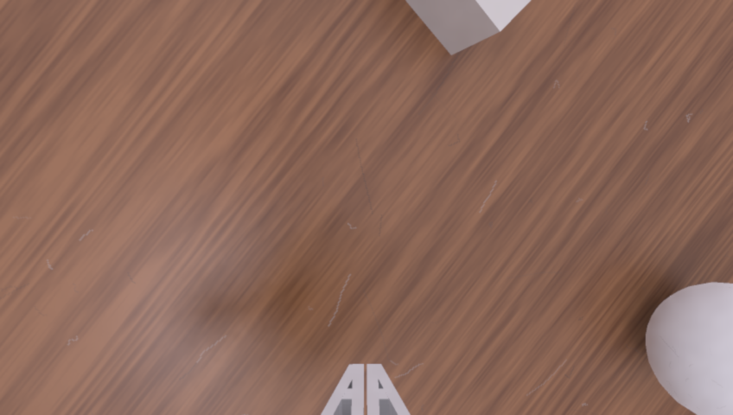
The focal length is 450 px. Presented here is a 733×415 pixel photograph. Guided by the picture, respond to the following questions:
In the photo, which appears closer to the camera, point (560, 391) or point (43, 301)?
point (43, 301)

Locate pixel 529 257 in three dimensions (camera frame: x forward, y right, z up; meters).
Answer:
(0.192, 0.069, -0.021)

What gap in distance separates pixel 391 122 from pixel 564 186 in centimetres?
8.0

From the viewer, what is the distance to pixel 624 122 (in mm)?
192

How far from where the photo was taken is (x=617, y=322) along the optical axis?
0.675ft

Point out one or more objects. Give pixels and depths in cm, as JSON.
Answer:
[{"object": "ball", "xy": [695, 347], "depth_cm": 17.0}]

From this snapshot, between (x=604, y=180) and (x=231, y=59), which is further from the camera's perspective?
(x=604, y=180)

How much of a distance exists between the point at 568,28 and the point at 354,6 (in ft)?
0.287

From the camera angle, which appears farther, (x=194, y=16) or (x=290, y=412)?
(x=290, y=412)

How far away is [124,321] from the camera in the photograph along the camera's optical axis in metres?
0.161

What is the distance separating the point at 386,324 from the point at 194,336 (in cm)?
7.4

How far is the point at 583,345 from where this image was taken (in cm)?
20.4

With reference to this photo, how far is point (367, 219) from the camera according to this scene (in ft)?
0.572

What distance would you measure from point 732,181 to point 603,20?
0.100 metres

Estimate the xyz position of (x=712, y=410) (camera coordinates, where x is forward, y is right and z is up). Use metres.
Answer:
(0.170, 0.131, -0.077)

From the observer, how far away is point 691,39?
193mm

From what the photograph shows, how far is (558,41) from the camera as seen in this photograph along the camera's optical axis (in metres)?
0.181

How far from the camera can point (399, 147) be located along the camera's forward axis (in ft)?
0.568
